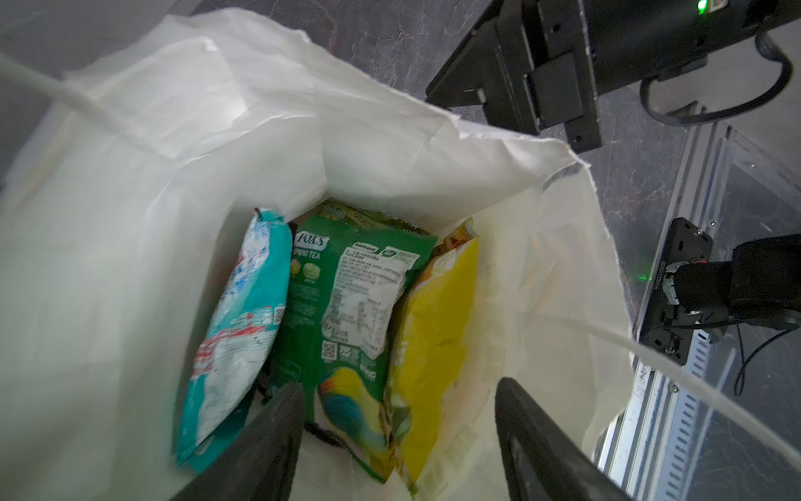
The width of the yellow packet at (426, 359) is five centimetres.
The estimated depth of the green packet at (360, 254) from the camera is twenty-one centimetres.
The straight-line distance between the yellow packet at (426, 359) and the green packet at (360, 254) is eight centimetres.
